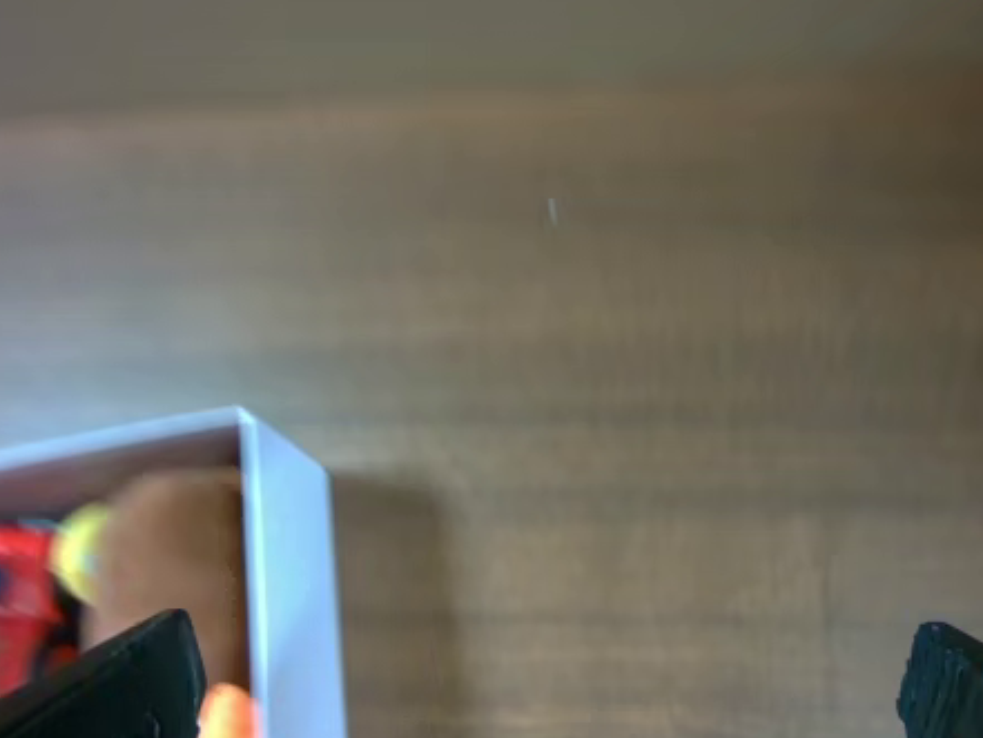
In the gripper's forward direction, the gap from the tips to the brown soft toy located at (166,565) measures 15.8 centimetres.
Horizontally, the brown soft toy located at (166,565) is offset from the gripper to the left.
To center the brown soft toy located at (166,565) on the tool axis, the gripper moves 16.0 centimetres left and 11.4 centimetres down.
